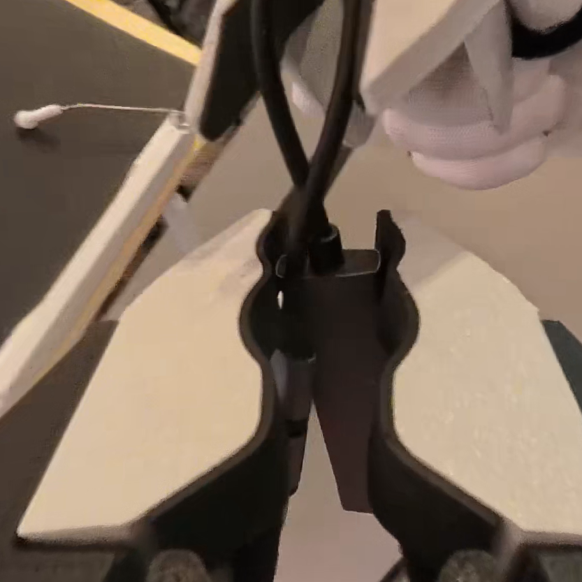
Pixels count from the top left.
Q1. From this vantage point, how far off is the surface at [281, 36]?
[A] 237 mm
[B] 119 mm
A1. B

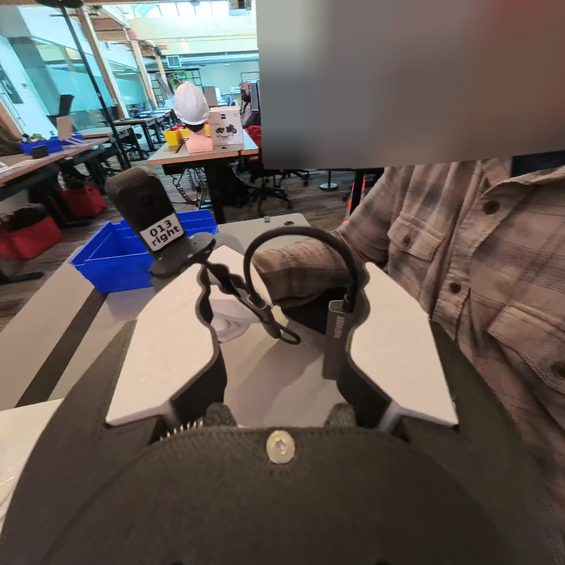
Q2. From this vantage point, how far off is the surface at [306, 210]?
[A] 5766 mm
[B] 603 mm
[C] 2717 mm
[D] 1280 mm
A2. C

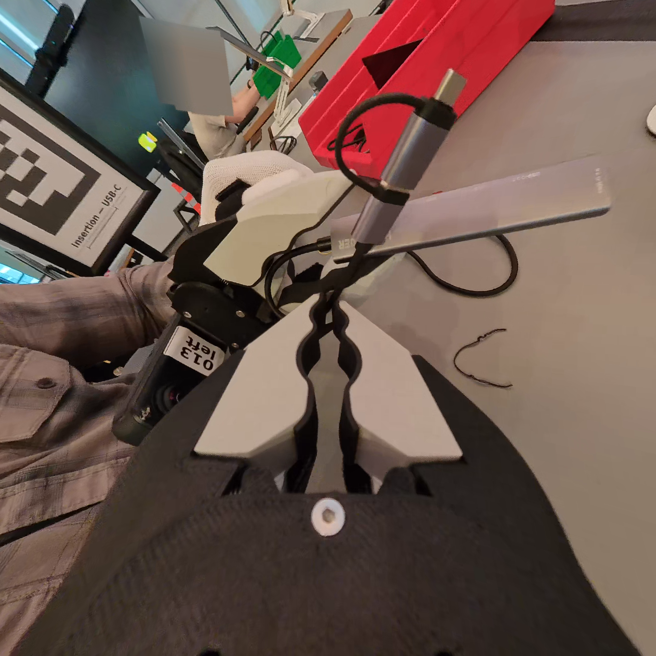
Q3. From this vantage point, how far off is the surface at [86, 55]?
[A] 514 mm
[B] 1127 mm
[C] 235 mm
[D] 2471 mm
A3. D

